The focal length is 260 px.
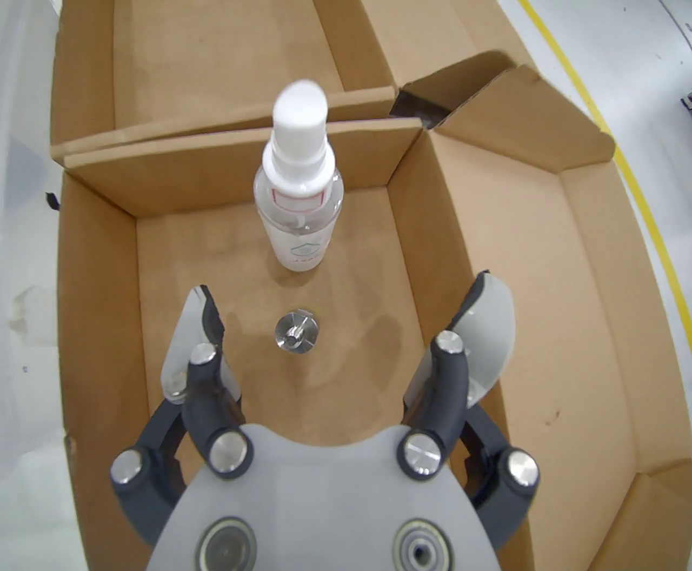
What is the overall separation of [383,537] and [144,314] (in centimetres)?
20.3

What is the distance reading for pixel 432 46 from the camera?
213mm

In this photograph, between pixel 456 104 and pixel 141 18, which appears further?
pixel 141 18

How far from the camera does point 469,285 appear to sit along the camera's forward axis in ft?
0.50

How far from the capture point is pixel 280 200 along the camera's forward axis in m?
0.10

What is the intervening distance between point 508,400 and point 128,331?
23.7 cm

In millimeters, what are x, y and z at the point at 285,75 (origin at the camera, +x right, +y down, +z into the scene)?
(-47, -187, 233)

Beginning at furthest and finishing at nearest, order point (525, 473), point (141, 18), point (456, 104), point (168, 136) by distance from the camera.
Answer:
point (141, 18) → point (456, 104) → point (168, 136) → point (525, 473)

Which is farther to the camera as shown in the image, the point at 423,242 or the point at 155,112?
the point at 155,112

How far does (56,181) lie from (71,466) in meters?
0.15

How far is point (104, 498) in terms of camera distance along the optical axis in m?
0.12

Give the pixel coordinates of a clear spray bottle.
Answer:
(299, 205)

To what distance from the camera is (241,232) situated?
204 millimetres

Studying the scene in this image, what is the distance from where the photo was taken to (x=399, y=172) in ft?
0.66

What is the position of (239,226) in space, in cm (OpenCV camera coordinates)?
(-7.6, -4.0, 20.5)

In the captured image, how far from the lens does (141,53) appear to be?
223 millimetres

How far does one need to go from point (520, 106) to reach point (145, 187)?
252 mm

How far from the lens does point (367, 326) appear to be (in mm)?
202
